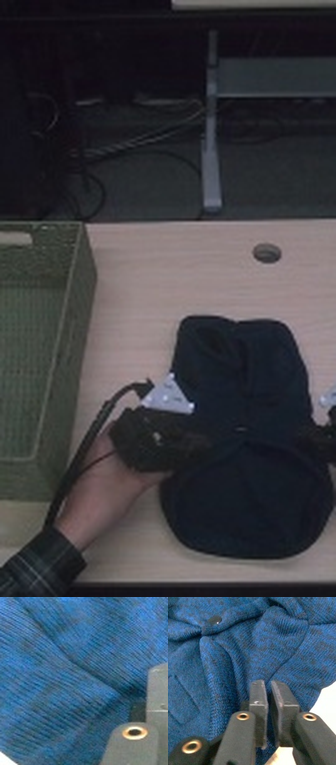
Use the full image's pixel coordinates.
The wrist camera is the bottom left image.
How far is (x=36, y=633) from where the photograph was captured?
128 millimetres

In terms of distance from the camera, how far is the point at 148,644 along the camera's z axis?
0.10m

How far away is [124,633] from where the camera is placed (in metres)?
0.12

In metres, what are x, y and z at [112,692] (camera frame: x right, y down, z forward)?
(0.010, 0.004, 0.104)

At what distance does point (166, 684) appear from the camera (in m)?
0.09

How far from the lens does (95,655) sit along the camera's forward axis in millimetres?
128

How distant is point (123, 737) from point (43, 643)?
0.229 feet

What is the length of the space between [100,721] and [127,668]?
2.1 cm

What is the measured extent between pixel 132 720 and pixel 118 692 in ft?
0.08

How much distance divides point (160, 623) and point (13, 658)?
0.06m

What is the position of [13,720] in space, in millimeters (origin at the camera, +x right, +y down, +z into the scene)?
(-26, 15, 124)

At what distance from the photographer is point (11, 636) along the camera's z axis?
0.12 m

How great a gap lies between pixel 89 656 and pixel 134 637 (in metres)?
0.02

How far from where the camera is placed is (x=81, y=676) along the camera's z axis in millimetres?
118

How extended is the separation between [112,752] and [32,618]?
3.42 inches

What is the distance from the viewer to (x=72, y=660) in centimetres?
13.0

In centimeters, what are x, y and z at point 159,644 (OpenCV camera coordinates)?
(2.8, -1.4, 10.5)

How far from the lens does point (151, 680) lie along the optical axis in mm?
88
